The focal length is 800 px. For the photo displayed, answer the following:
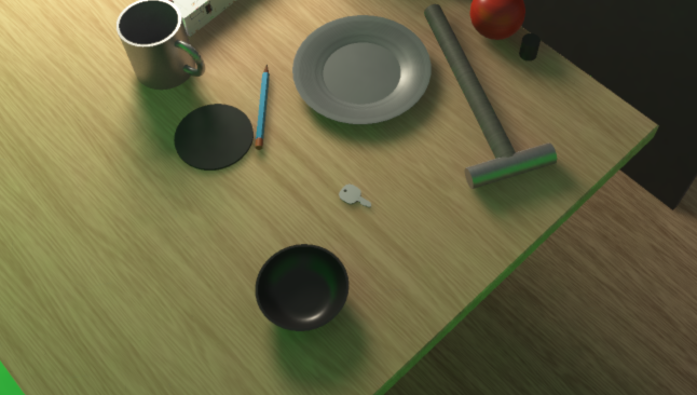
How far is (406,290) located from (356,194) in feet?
0.447

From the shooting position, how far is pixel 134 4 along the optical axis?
3.341 feet

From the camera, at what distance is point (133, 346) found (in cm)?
88.4

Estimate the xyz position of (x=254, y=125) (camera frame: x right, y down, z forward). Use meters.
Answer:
(-0.120, -0.092, 1.023)

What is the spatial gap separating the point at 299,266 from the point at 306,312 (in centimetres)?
5.6

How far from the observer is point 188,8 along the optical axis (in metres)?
1.079

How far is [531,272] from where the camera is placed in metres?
1.617

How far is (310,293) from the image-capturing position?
90.2cm

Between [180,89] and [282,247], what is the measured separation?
0.903 feet

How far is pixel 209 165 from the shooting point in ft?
3.252

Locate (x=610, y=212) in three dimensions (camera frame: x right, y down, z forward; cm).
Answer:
(55.6, 3.1, 167.8)

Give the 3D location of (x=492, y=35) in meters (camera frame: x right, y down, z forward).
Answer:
(0.191, -0.215, 1.046)

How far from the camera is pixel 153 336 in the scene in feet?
2.917

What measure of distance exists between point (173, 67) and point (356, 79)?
236 mm

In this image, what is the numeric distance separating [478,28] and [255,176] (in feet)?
1.165

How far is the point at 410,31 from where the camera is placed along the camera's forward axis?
1.071m

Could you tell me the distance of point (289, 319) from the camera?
883mm
